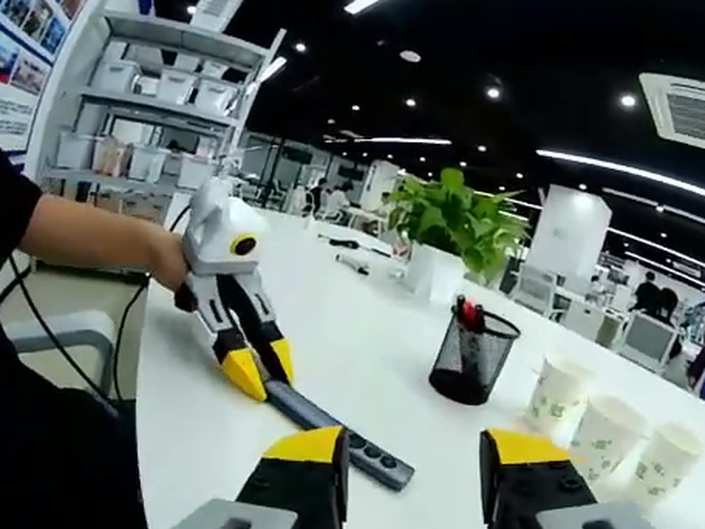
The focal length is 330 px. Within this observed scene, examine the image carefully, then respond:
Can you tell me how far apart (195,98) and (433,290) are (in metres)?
2.193

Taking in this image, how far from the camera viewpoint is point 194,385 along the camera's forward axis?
24.2 cm

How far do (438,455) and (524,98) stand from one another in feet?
12.688

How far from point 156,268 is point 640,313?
286.7 centimetres

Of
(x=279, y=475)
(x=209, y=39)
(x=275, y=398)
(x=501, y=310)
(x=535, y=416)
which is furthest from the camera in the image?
(x=209, y=39)

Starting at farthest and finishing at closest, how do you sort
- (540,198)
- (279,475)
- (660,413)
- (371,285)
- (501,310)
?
(540,198)
(501,310)
(371,285)
(660,413)
(279,475)

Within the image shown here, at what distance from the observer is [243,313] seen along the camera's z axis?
317mm

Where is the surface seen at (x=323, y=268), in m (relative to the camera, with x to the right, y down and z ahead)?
(-0.070, 0.009, 0.801)

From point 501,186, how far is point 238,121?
4008 mm

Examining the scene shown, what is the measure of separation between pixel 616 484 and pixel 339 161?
17.680 feet

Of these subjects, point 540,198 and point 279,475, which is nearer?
point 279,475

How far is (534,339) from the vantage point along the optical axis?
702 millimetres

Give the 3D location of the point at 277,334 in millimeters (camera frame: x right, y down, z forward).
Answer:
(-74, 67, 305)

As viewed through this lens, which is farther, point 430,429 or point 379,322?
point 379,322

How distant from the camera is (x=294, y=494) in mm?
66

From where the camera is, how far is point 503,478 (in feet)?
0.213

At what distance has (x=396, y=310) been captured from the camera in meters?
0.634

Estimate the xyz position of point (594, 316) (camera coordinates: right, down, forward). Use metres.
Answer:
(2.325, 0.479, 2.489)

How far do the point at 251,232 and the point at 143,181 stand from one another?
2.118 m

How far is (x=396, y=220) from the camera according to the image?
859 millimetres

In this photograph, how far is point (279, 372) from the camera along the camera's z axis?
11.21 inches

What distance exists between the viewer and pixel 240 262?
30.2 cm
